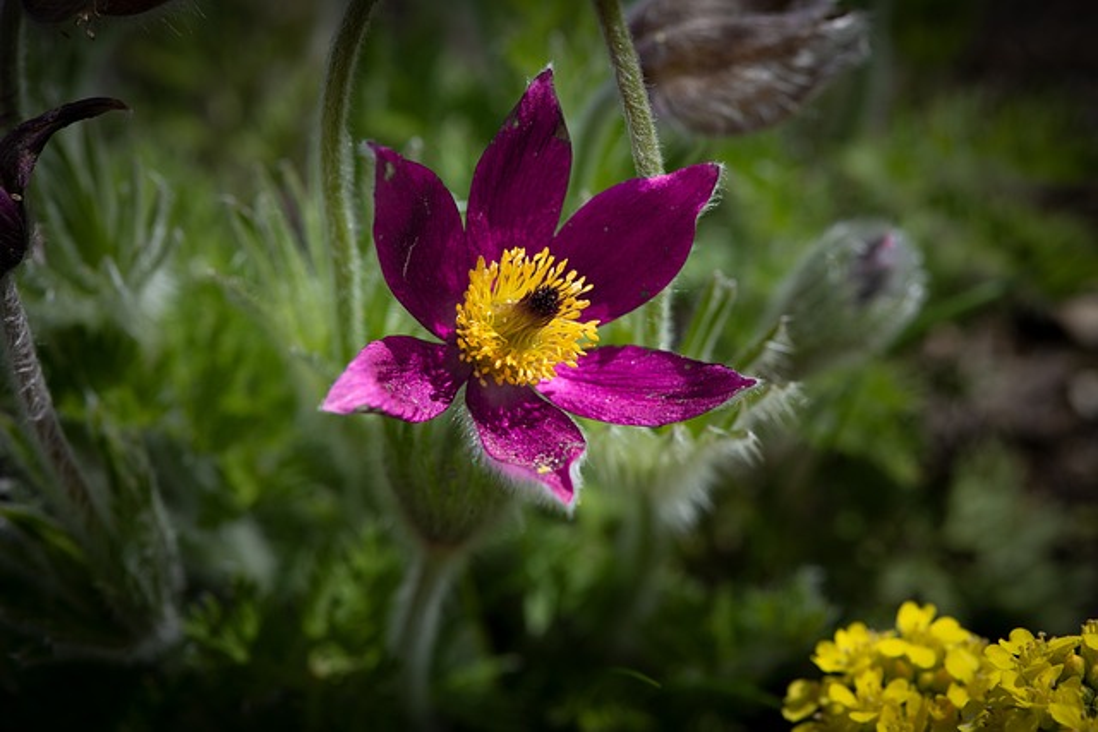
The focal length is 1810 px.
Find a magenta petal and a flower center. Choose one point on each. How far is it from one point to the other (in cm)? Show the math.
Magenta petal: at (640, 386), depth ≈ 26.6 cm
Flower center: at (524, 318), depth ≈ 26.0 cm
Difference across the image ≈ 2.0 cm
Depth difference = 26.6 − 26.0 = 0.6 cm
Distance = √(difference across the image² + depth difference²) = √(2.0² + 0.6²) = 2.1 cm
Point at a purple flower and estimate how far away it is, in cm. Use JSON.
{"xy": [532, 299], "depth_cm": 26.0}
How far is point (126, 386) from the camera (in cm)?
32.1
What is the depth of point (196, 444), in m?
0.327
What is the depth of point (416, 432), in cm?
26.5
